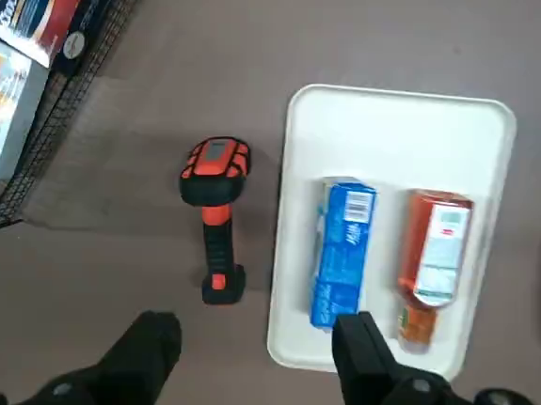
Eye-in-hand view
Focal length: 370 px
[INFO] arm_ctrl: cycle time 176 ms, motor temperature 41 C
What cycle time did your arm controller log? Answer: 176 ms
How much distance lies between the point at (x=183, y=112) and the point at (x=164, y=218), point to point, in centimetres? Answer: 14.0 cm
Give the depth of the point at (x=6, y=182) relative to the camera. Measure in centimetres. Answer: 48.9 cm
Length of the straight line joining the point @ (x=215, y=212) and the point at (x=522, y=391), in centimetres? Answer: 48.7 cm
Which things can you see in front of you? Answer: tray, blue package, amber bottle, red-and-black handheld tool, basket with boxes
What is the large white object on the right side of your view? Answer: a tray
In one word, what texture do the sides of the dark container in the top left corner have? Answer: mesh
